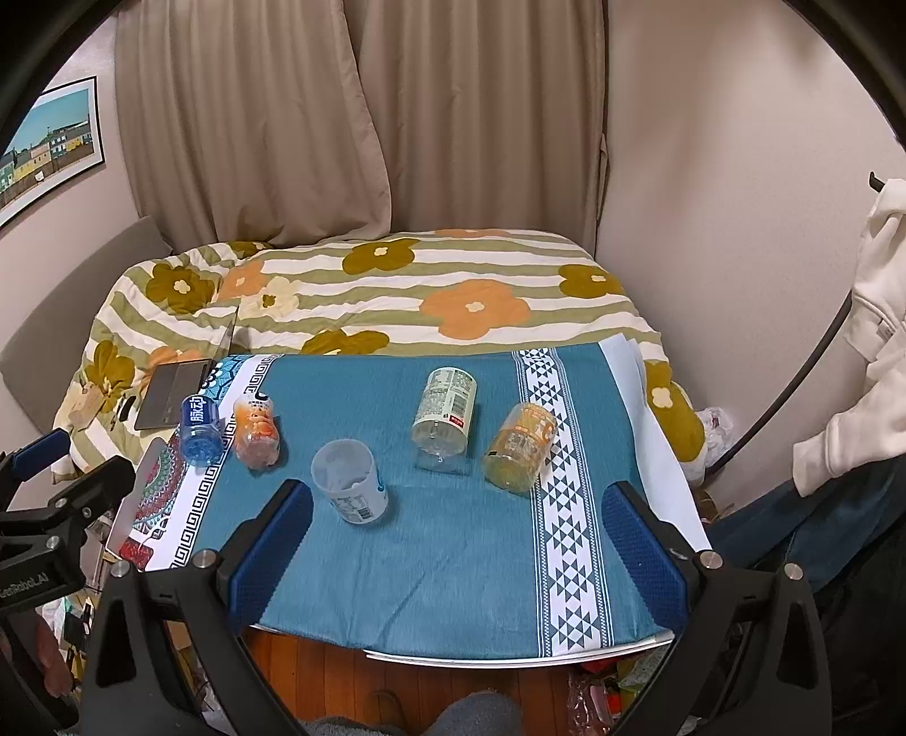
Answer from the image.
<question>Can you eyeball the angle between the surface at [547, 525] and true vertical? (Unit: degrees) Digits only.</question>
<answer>90</answer>
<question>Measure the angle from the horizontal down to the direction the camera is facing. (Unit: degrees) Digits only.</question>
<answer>42</answer>
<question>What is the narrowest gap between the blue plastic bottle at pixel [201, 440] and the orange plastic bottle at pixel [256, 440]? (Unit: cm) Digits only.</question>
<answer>3.3</answer>
